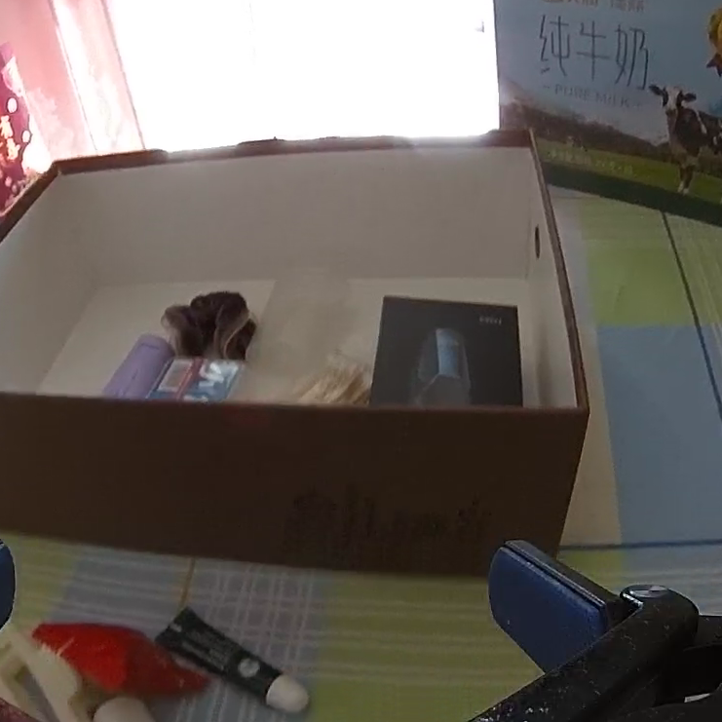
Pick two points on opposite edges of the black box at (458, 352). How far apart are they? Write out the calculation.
True size ≈ 7.9 cm
Edge pixels: (376, 350), (519, 355)
Size in pixels = √((519 - 376)² + (355 - 350)²) = 143 px
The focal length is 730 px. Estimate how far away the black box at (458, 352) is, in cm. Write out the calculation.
Distance = focal length × true size / size in pixels = 730 × 7.9 / 143 = 40.3 cm
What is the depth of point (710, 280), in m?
0.464
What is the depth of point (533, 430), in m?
0.263
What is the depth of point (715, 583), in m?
0.302
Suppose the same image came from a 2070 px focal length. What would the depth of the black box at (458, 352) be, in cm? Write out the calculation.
Distance = focal length × true size / size in pixels = 2070 × 7.9 / 143 = 114.4 cm
